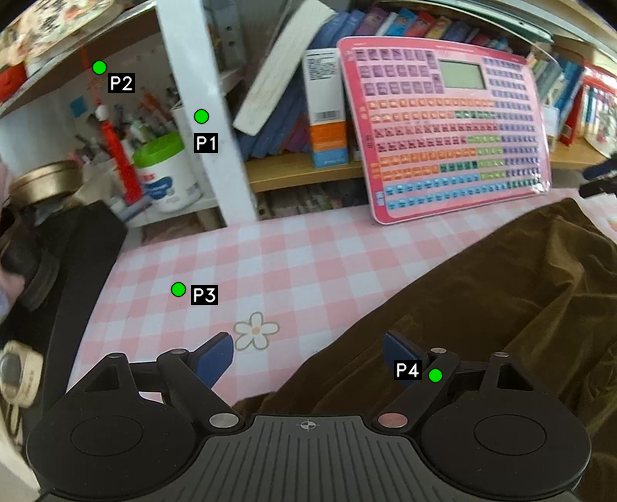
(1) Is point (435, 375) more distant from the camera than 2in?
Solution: yes
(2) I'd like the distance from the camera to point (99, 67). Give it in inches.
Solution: 14.3
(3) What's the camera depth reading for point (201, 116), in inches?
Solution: 9.6
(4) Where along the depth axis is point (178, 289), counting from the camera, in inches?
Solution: 10.9
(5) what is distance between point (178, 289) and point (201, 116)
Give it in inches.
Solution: 7.0
